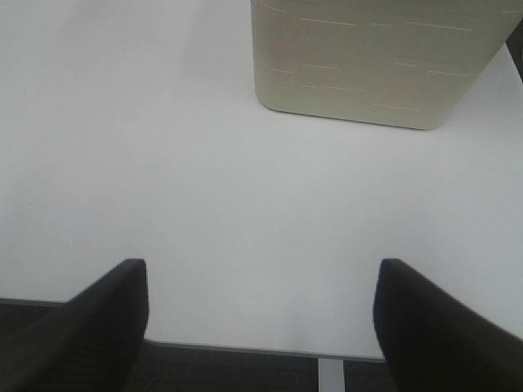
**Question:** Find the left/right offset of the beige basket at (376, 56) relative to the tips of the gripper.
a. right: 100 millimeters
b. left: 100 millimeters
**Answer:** a

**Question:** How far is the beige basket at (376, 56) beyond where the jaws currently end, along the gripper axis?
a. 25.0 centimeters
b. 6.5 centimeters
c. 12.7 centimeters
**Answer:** a

